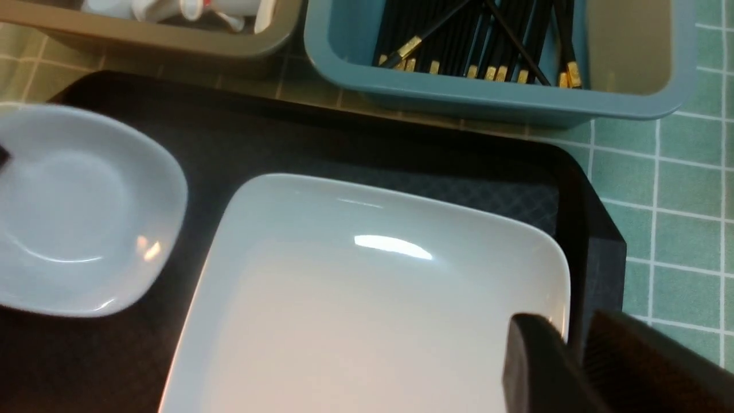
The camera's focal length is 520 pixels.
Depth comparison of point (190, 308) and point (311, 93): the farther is point (311, 93).
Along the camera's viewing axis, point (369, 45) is 39.5 cm out.
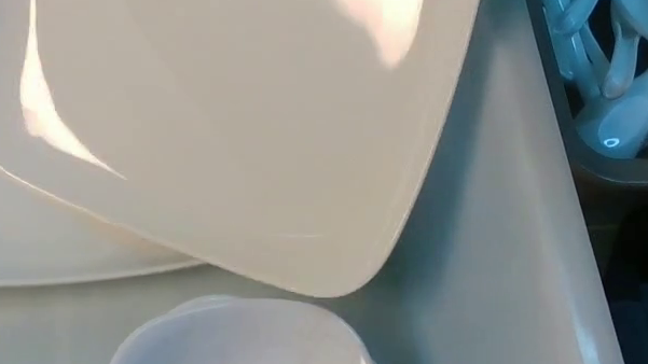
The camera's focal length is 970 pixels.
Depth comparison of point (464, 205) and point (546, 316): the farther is point (464, 205).
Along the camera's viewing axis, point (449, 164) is 45.4 cm out.
